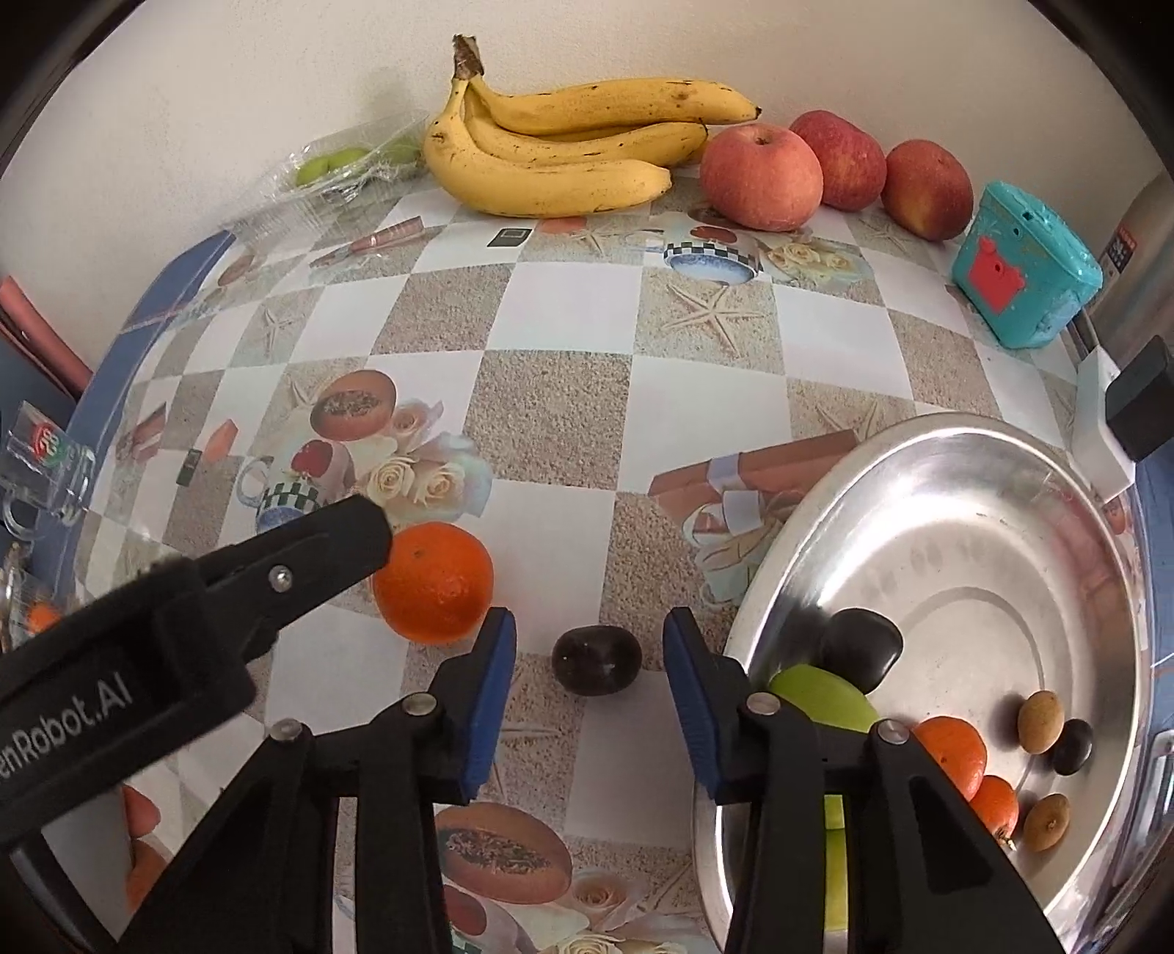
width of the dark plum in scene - 1.1 inches.
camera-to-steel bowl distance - 5.1 inches.
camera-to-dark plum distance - 4.8 inches.
